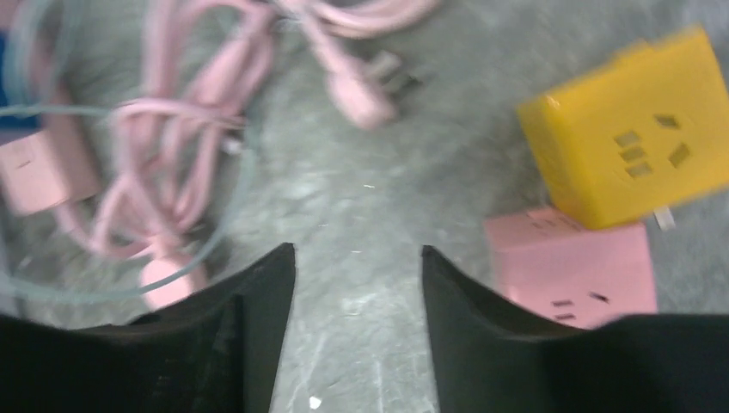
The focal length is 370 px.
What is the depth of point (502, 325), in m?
0.071
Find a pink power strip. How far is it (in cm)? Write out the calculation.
Pixel: (572, 270)
Opposite edges: (498, 281), (649, 253)
Apparent size = √((649 − 498)² + (281 − 253)²) = 154 px
True size ≈ 5.9 cm
Distance from the camera = focal length × true size ÷ apparent size = 370 × 5.9 ÷ 154 = 14.2 cm
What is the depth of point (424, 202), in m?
0.218
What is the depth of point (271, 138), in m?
0.228
